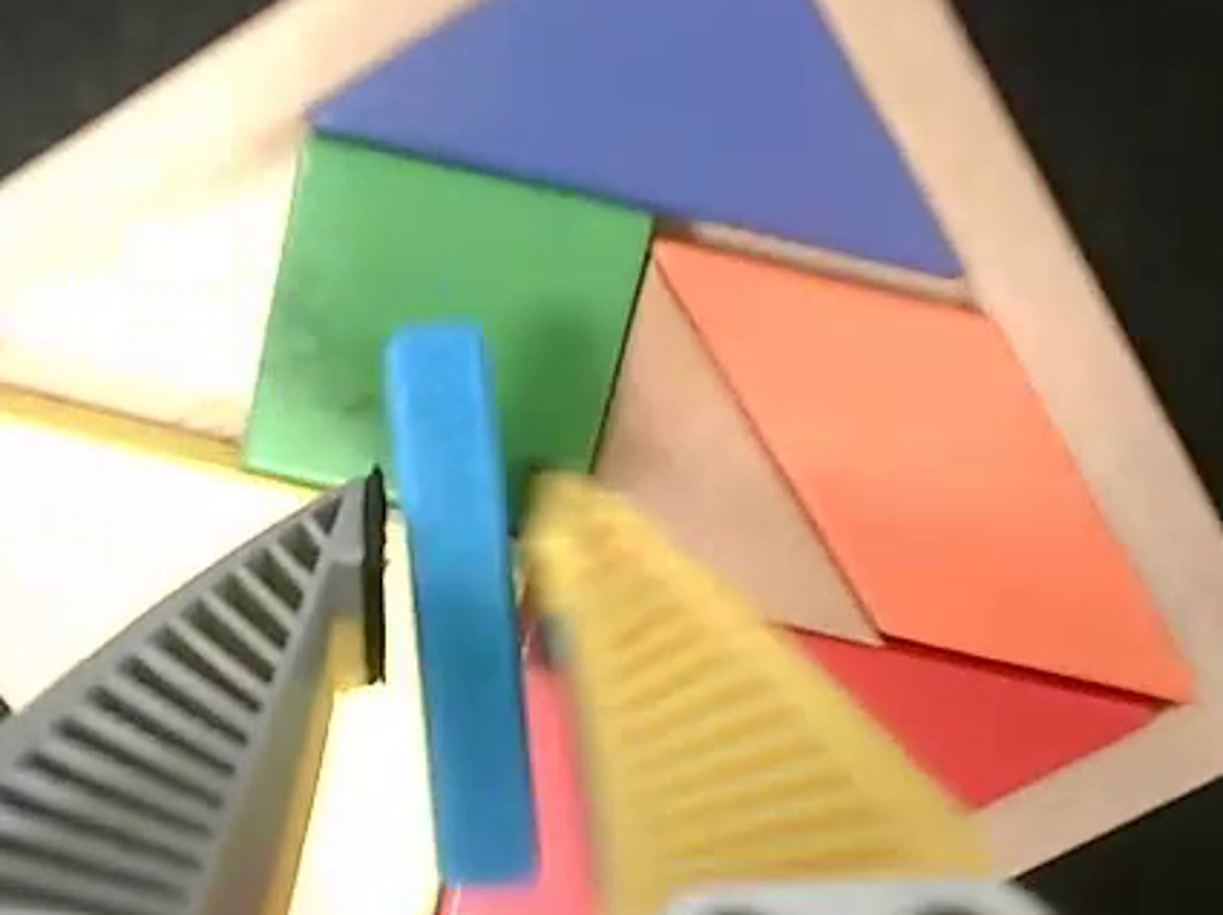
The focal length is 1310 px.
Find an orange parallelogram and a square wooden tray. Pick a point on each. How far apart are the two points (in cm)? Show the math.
Orange parallelogram: at (913, 479), depth ≈ 13.5 cm
Square wooden tray: at (919, 79), depth ≈ 12.8 cm
Gap across the image ≈ 4.0 cm
Depth gap = 13.5 - 12.8 = 0.7 cm
Total distance = √(gap across the image² + depth gap²) = √(4.0² + 0.7²) = 4.1 cm
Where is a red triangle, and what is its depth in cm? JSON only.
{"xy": [1005, 726], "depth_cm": 14.1}
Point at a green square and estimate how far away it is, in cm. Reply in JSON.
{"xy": [427, 240], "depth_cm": 13.0}
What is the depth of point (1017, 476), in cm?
13.5
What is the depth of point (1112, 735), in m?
0.141
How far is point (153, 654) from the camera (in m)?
0.100
